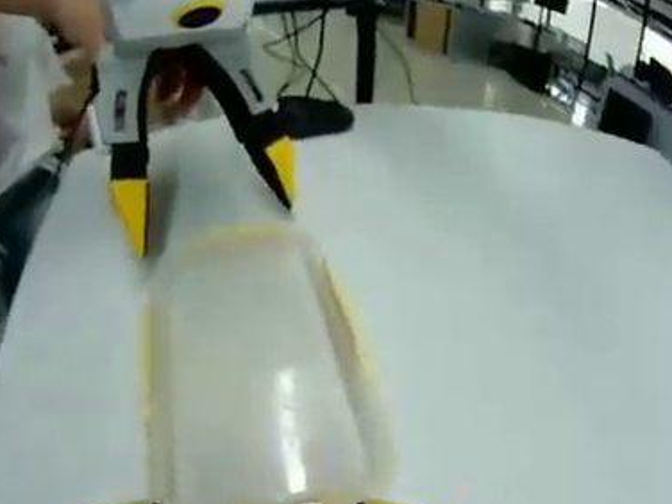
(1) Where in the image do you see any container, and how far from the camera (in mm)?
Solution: (x=258, y=385), 179 millimetres
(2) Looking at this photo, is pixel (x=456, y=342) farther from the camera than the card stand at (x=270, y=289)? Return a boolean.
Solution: not in this picture
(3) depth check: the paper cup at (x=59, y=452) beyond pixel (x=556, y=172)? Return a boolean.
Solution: not in the image
